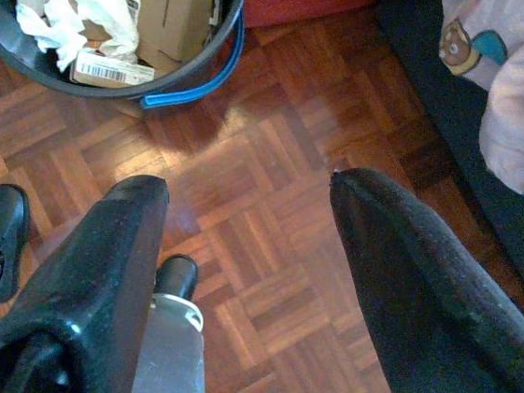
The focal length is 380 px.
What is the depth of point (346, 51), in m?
0.665
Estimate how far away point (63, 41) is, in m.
0.452
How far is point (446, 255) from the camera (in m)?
0.063
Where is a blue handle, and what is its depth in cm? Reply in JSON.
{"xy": [164, 99], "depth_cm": 43.4}
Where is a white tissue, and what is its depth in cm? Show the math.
Position in the image: (100, 0)
Opposite edges: (90, 20), (126, 4)
Size in the image = √((126 - 90)² + (20 - 4)²) = 39 px
Actual size ≈ 5.2 cm
Depth = focal length × actual size / size in the image = 380 × 5.2 / 39 = 50.7 cm
